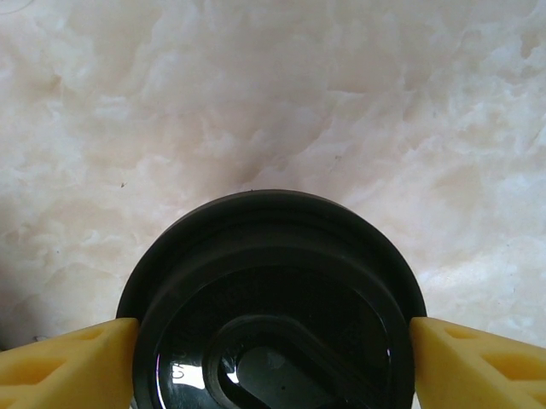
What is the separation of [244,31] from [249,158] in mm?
69

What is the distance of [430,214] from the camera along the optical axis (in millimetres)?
203

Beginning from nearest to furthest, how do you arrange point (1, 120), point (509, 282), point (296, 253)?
1. point (296, 253)
2. point (1, 120)
3. point (509, 282)

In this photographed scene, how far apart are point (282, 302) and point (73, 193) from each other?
163mm

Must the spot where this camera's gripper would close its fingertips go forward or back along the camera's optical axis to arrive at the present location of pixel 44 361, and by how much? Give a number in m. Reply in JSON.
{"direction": "back", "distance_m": 0.023}

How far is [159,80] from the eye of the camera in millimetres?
184

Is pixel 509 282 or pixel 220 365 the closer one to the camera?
pixel 220 365

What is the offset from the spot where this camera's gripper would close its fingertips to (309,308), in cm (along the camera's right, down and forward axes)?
(0.8, -1.0, -0.9)

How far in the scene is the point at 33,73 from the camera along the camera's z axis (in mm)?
181

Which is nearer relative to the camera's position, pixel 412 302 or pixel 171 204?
pixel 412 302

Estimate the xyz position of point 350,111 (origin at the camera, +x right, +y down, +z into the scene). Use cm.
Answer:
(4.4, -5.5, 19.1)

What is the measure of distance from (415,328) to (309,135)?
128 mm

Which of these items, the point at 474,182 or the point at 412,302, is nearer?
the point at 412,302

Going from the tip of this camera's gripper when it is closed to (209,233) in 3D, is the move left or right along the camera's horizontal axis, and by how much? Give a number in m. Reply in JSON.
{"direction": "left", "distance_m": 0.018}

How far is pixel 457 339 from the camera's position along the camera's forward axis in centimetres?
7.6

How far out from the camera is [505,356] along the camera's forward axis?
70mm

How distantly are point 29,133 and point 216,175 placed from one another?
0.349 feet

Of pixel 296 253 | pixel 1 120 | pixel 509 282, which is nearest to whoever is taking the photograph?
pixel 296 253

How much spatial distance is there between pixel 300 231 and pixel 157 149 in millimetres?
131

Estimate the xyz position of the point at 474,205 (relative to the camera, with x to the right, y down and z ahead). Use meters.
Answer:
(0.123, -0.001, 0.203)

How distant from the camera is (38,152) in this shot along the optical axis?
0.19 meters

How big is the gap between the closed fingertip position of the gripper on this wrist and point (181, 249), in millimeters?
35

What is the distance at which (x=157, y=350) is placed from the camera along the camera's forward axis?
0.08 m

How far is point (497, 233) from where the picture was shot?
0.678ft

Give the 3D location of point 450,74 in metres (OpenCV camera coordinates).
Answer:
(0.101, -0.076, 0.189)

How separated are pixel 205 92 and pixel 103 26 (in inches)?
2.48

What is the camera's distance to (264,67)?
0.18m
